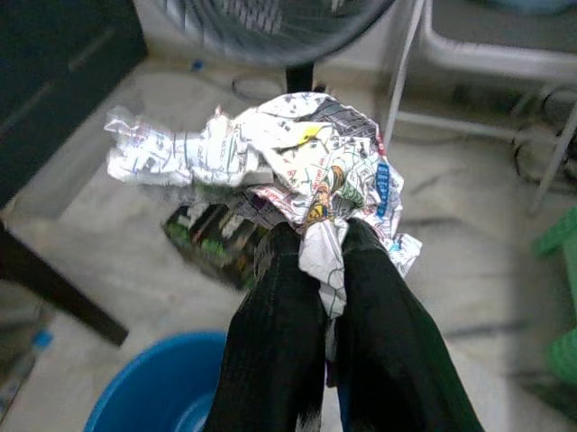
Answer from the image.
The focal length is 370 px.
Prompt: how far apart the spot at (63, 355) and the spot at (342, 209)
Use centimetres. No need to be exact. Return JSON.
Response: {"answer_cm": 86}

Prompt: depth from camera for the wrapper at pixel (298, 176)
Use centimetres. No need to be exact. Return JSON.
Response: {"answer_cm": 9}

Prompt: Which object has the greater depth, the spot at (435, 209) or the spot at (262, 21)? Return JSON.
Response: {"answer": "spot at (435, 209)"}

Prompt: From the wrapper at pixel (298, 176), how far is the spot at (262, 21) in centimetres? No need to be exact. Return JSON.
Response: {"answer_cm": 29}

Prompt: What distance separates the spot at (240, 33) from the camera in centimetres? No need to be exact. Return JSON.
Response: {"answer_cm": 34}

